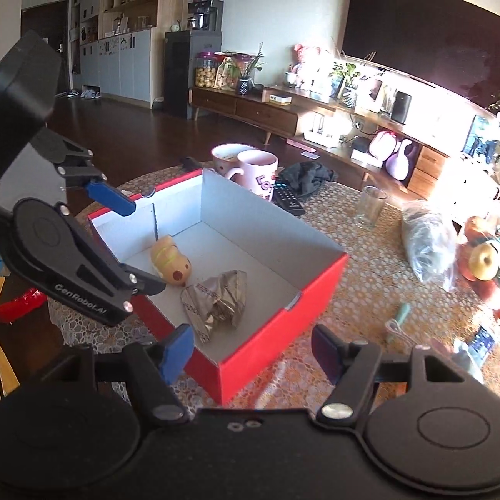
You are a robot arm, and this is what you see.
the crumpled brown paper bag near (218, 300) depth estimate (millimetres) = 340
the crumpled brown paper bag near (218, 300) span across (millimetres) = 81
